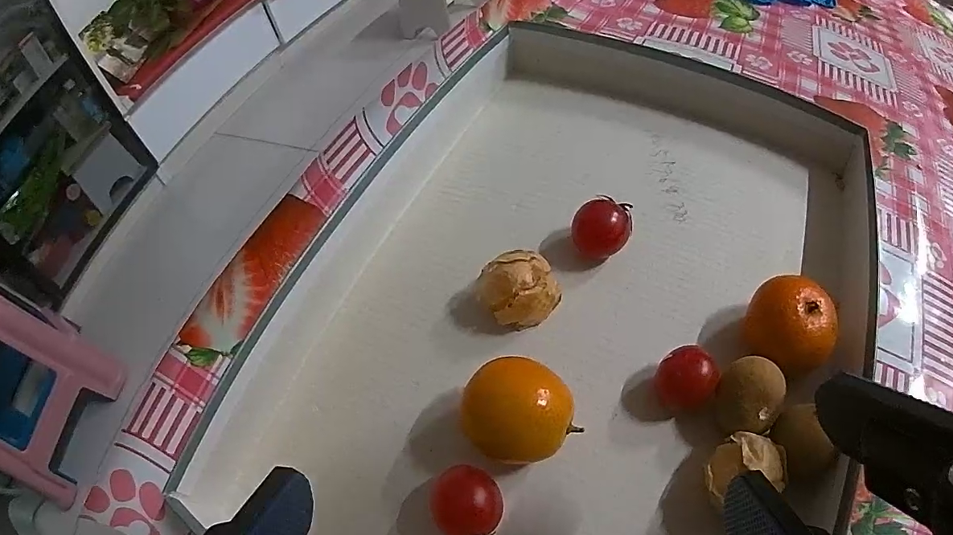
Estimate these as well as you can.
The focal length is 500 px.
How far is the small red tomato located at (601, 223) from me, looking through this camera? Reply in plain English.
Looking through the camera, the small red tomato located at (601, 223) is about 189 millimetres away.
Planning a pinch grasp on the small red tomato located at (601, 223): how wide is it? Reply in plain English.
Measured across, the small red tomato located at (601, 223) comes to 24 millimetres.
